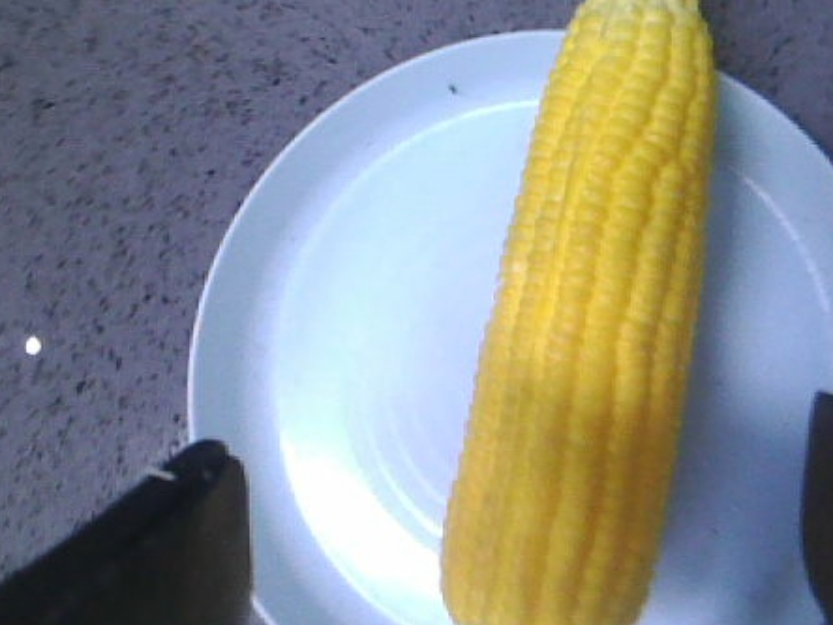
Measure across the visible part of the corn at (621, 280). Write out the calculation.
Real span ≈ 4.6 cm
Edges: (504, 257), (699, 296)
Span in the image = √((699 − 504)² + (296 − 257)²) = 199 px
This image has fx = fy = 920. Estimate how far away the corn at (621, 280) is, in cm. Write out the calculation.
Distance = focal length × real span ÷ span in the image = 920 × 4.6 ÷ 199 = 21.3 cm
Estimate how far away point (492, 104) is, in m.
0.26
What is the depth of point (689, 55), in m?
0.21
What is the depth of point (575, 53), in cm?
22.1
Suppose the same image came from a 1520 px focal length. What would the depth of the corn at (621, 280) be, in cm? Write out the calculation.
Distance = focal length × real span ÷ span in the image = 1520 × 4.6 ÷ 199 = 35.1 cm
